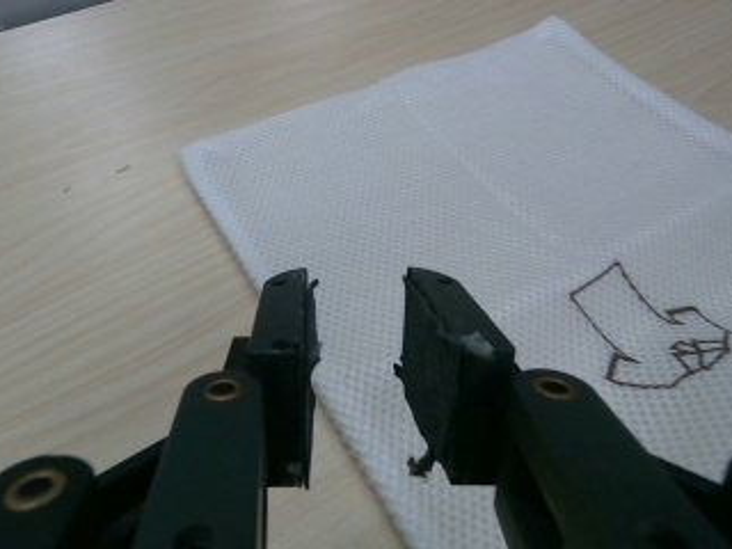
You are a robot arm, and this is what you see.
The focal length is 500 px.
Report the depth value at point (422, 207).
10.6 inches
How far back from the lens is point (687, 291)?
9.9 inches
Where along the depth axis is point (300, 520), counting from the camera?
7.0 inches
